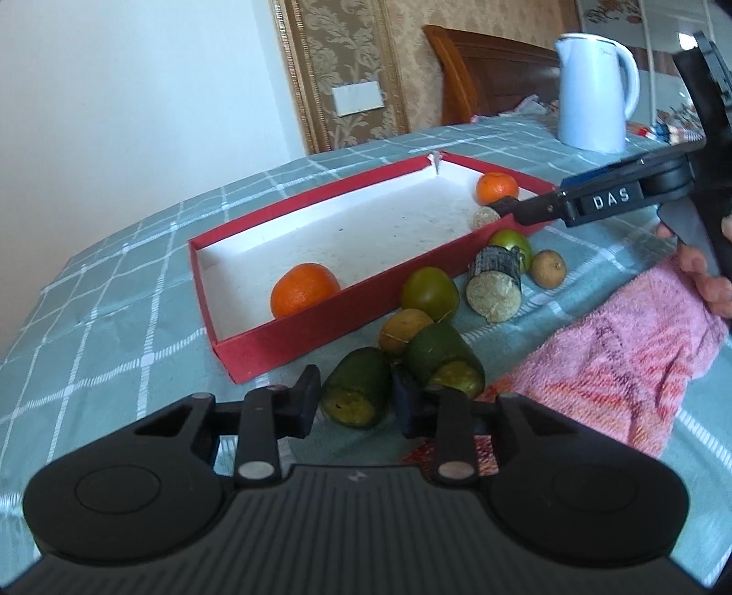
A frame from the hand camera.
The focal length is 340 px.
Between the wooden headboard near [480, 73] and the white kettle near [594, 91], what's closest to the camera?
The white kettle, it seems.
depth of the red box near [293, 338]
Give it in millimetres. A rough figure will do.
190 millimetres or so.
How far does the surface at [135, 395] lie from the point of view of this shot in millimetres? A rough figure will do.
Approximately 192 millimetres.
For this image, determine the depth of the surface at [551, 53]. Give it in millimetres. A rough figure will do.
The depth is 1606 millimetres.
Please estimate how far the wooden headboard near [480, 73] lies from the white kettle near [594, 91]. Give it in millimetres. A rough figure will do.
Around 861 millimetres, point to point.
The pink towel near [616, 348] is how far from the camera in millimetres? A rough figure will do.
Roughly 134 millimetres from the viewpoint.
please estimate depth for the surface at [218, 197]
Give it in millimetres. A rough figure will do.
It's roughly 559 millimetres from the lens.
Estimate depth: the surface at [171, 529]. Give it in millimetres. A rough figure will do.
Depth: 39 millimetres.
